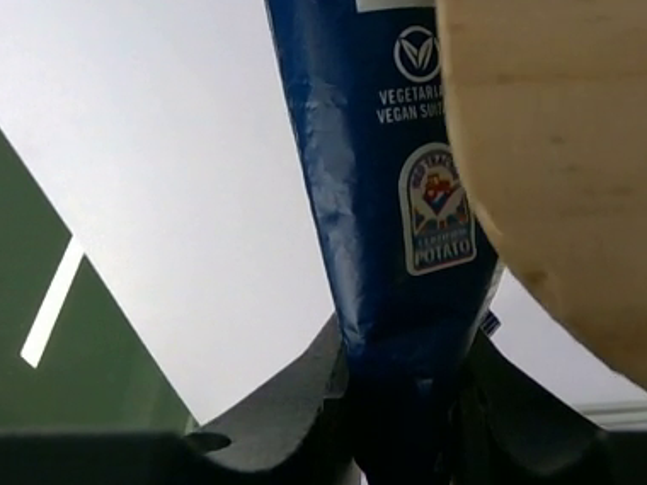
The blue bag @ 372,136 sits 8.8 cm from the camera.
The point at 160,387 sits 289.2 cm from the camera.
The point at 148,242 sits 83.8 cm from the camera.
The point at 43,242 sits 256.5 cm from the camera.
The point at 274,176 sits 73.2 cm from the camera.
The point at 477,353 sits 10.6 cm from the camera.
The distance between the camera and the point at 264,375 comes out to 103.1 cm.
